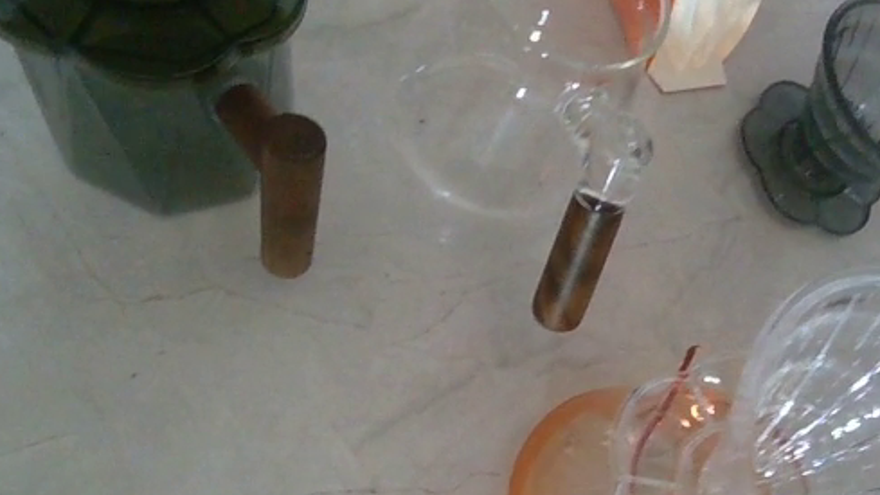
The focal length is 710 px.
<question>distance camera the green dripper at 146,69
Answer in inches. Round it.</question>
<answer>Estimated at 8 inches.</answer>
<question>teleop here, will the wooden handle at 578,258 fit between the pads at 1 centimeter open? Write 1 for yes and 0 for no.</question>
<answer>0</answer>
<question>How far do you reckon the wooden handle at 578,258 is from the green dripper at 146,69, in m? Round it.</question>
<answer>That's roughly 0.15 meters.</answer>
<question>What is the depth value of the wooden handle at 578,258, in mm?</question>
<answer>Estimated at 263 millimeters.</answer>
